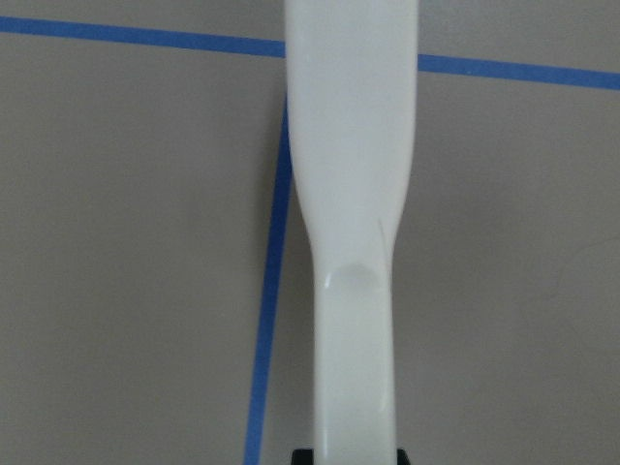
Say the depth of the spot at <74, 206>. Roughly is fine. -> 29 cm
At what distance from the camera does the spot at <265, 24> appear? Roughly is fine. -> 28 cm
Camera distance of the spot at <249, 272>? Roughly is fine. -> 28 cm
is the camera less than 50 cm away from the spot at <288, 306>
Return a boolean. -> True
Quick one: depth of the spot at <546, 446>? Roughly is fine. -> 28 cm
How far do you reckon the spot at <74, 206> is from the spot at <288, 306>? Roughly is fine. -> 15 cm
Estimate the distance between the camera and the spot at <584, 136>. Roughly is fine. -> 27 cm
